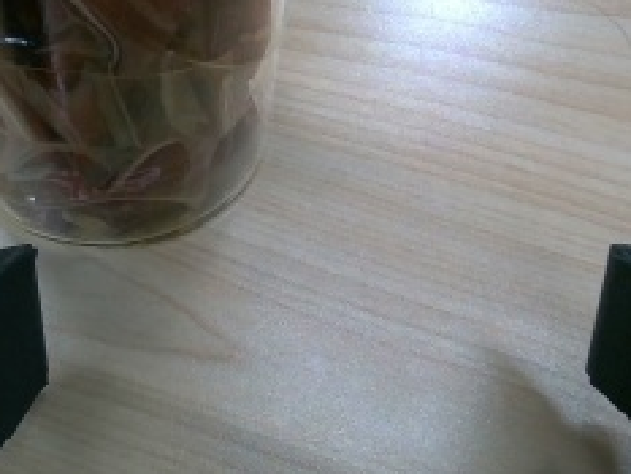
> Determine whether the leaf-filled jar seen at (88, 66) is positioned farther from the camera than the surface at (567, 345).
no
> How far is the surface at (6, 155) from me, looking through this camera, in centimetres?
8.5cm
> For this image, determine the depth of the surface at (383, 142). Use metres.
0.132m
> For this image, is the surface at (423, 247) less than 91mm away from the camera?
no
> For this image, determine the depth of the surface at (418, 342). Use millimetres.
110mm
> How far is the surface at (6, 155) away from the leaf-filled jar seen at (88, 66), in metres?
0.024m
